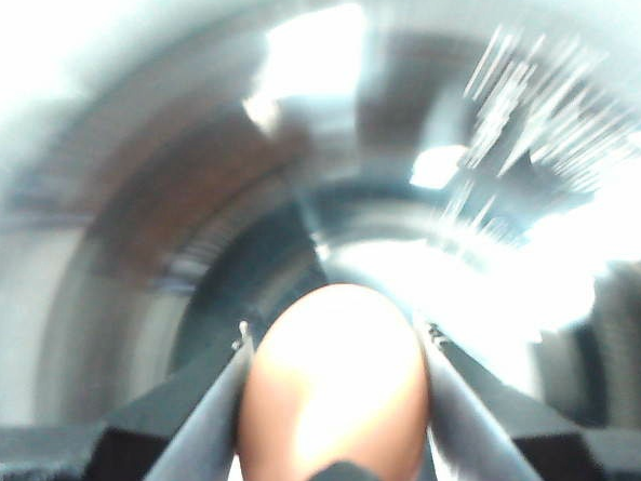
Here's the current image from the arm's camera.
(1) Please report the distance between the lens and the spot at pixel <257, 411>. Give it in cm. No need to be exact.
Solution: 10
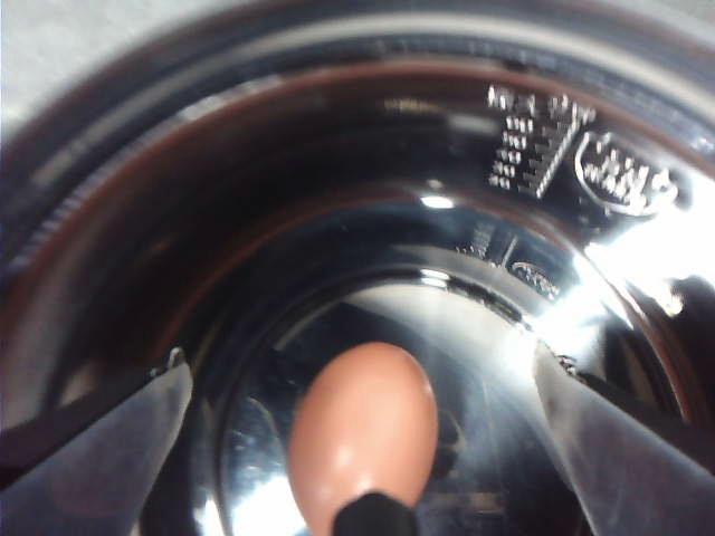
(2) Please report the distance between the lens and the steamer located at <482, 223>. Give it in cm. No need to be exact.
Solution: 17
